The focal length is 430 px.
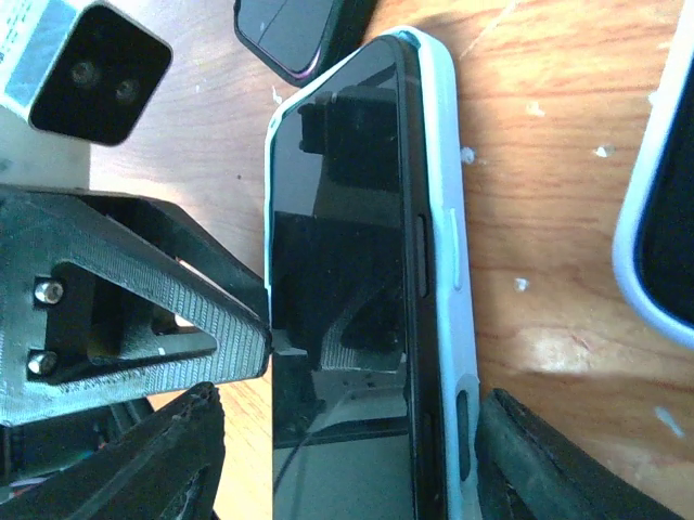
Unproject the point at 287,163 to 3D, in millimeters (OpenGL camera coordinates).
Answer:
(-19, 31, -138)

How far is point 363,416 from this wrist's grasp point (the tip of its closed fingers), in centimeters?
1.1

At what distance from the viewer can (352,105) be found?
0.109 m

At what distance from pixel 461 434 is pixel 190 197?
0.668ft

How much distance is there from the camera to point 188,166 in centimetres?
24.5

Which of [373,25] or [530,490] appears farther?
[373,25]

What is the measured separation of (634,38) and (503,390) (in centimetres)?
7.1

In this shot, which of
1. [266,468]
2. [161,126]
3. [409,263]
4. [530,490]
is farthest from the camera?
[161,126]

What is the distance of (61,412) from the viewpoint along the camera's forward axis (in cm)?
12.1

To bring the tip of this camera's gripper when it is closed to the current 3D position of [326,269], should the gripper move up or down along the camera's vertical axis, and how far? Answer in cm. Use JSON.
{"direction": "up", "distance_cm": 2.9}

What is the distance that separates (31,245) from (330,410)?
0.092 meters

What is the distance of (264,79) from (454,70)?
0.342 ft

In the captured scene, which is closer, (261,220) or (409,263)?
(409,263)

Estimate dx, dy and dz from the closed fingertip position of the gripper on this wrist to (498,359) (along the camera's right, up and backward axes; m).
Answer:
(0.033, 0.010, 0.000)

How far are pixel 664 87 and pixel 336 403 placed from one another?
9.6 centimetres

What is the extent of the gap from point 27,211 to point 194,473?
8.4 cm

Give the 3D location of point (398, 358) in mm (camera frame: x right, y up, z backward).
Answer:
(11, -22, -94)

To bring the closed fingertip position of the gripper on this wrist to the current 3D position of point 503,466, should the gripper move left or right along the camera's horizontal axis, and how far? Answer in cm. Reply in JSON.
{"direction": "right", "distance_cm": 2.7}

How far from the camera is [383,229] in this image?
0.099m

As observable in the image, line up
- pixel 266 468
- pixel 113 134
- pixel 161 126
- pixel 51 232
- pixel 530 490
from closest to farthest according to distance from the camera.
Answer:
pixel 530 490
pixel 51 232
pixel 113 134
pixel 266 468
pixel 161 126

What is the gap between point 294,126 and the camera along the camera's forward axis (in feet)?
0.444

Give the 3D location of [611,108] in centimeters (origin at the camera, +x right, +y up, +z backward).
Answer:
(4.9, 2.8, -7.8)

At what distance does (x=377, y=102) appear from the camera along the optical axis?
0.332ft

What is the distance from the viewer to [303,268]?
129 millimetres

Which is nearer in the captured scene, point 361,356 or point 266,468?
point 361,356

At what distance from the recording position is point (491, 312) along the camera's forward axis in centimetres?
9.7

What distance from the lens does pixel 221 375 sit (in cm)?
12.4
